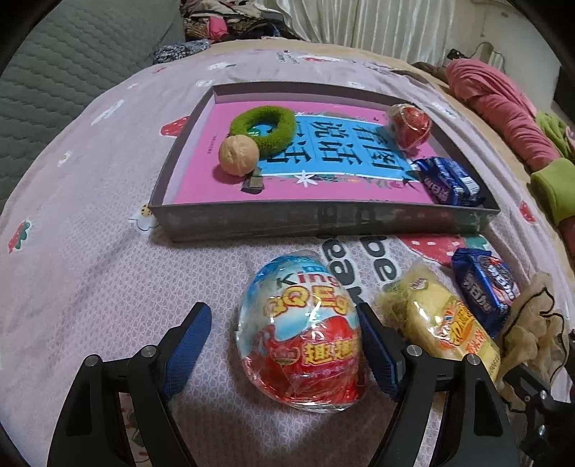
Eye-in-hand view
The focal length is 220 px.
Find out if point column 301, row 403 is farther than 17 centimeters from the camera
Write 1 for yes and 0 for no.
0
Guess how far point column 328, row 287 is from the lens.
around 8.4 centimeters
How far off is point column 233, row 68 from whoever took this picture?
around 35.0 centimeters
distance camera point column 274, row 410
around 8.6 centimeters
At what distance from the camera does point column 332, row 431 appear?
around 7.8 centimeters
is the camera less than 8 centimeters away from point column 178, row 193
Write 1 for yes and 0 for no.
0
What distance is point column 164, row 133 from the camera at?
around 21.4 centimeters
